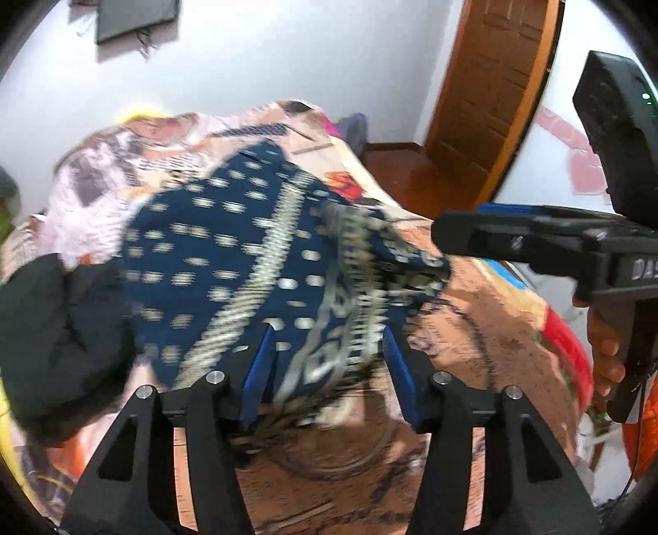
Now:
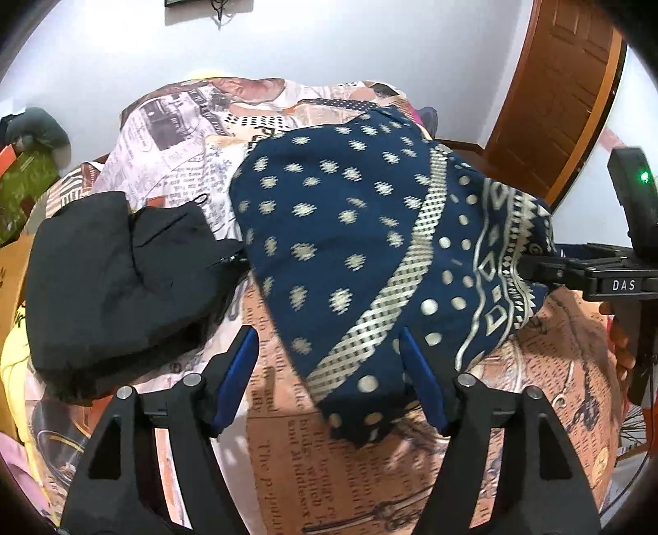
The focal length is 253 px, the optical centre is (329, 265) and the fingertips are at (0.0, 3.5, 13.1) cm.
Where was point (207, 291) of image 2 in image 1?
[115, 345]
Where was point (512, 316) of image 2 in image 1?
[344, 357]
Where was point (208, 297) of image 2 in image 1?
[115, 350]
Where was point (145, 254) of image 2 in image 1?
[77, 312]
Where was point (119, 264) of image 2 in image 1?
[57, 326]
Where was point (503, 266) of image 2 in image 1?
[358, 295]
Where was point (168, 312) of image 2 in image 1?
[91, 365]
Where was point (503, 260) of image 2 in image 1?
[355, 288]
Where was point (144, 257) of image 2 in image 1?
[76, 315]
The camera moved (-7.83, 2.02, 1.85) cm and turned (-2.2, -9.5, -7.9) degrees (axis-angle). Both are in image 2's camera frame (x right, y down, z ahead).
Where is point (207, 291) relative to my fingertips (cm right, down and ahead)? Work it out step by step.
Same point in image 1: (115, 345)
Lens distortion: too large to triangulate
Depth by eye ≈ 16.9 cm
Right of the camera ≈ -8.9 cm
Down from the camera ≈ 1.9 cm
Offset = (right, down, depth) − fingertips = (-8.9, 1.9, 16.9) − (0.0, 3.5, 13.1) = (-8.9, -1.6, 3.8) cm
Between the fingers? no
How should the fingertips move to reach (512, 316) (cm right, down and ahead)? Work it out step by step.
Same point in image 1: (344, 357)
Lens distortion: too large to triangulate
Depth by eye ≈ 13.7 cm
Right of the camera ≈ 12.4 cm
Down from the camera ≈ 3.4 cm
Offset = (right, down, depth) − fingertips = (12.4, 3.4, 13.7) − (0.0, 3.5, 13.1) = (12.4, -0.1, 0.6) cm
Between the fingers? no
